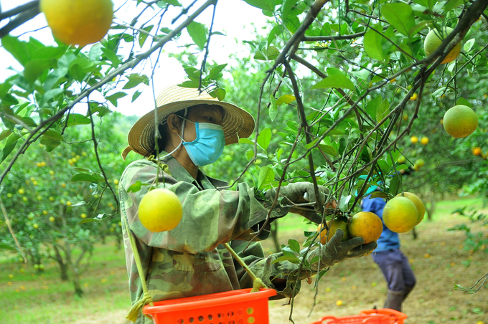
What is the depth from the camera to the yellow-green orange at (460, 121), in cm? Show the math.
Edge pixels: (442, 122), (478, 122)
Physical span across the view: about 11.6 cm
Span in the image = 478 - 442 = 36 px
Focal length: about 390 px
Depth = focal length * physical span / span in the image = 390 * 11.6 / 36 = 125.7 cm
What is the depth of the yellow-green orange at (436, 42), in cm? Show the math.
Edge pixels: (423, 44), (461, 44)
Physical span across the view: about 11.1 cm
Span in the image = 461 - 423 = 38 px
Depth = focal length * physical span / span in the image = 390 * 11.1 / 38 = 113.9 cm
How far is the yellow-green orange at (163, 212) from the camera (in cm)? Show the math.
Edge pixels: (137, 210), (182, 210)
Physical span across the view: about 8.3 cm
Span in the image = 182 - 137 = 45 px
Depth = focal length * physical span / span in the image = 390 * 8.3 / 45 = 71.9 cm
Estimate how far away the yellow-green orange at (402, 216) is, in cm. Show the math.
Edge pixels: (400, 196), (400, 233)
Physical span across the view: about 10.2 cm
Span in the image = 233 - 196 = 37 px
Depth = focal length * physical span / span in the image = 390 * 10.2 / 37 = 107.5 cm
